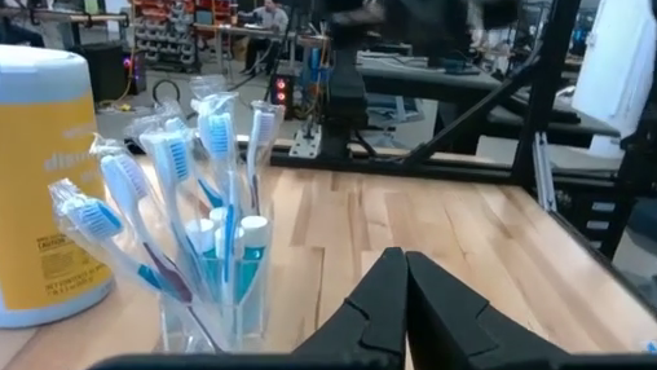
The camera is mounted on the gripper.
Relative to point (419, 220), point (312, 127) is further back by 8 in.
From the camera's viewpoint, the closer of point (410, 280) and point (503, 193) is point (410, 280).
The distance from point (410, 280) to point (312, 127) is 26 in.
